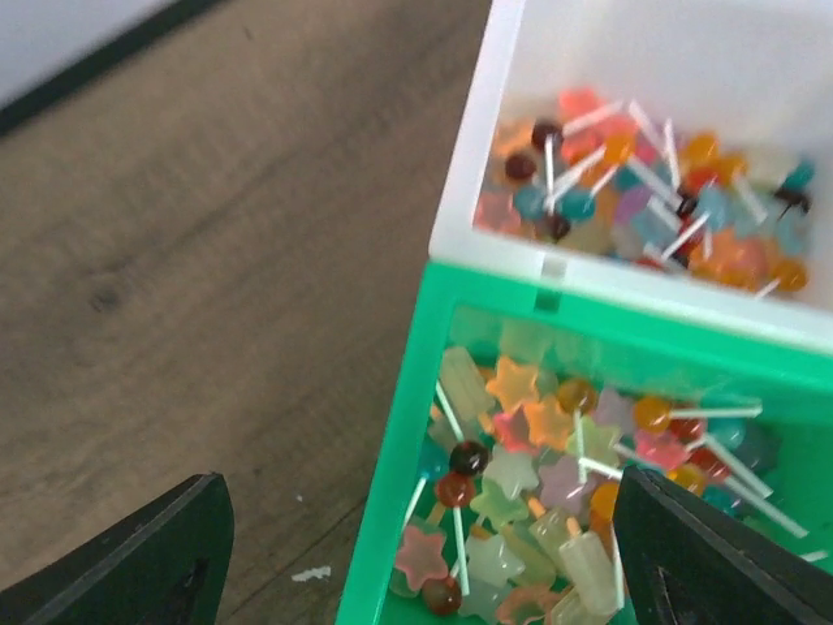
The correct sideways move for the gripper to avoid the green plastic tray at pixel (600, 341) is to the left.
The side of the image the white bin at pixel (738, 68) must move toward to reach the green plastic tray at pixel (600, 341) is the left.
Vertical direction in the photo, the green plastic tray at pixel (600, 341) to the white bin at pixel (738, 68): up.
